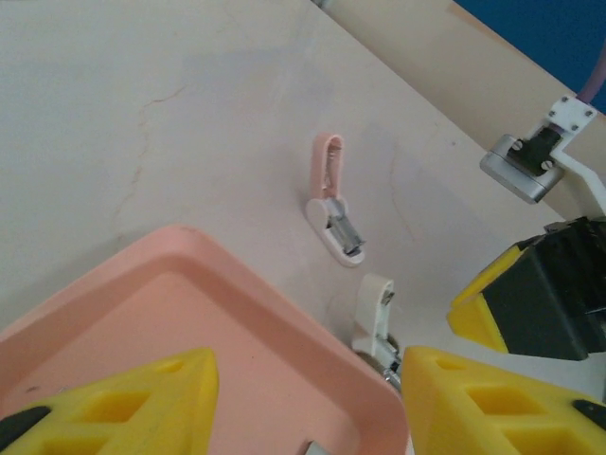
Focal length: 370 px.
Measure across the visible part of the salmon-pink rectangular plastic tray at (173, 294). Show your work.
Physical size ≈ 17.5 cm
Edges: (33, 310), (376, 373)
Apparent size = √((376 − 33)² + (373 − 310)²) = 349 px
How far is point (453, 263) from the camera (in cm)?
37.8
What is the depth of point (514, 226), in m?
0.480
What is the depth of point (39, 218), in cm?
23.2
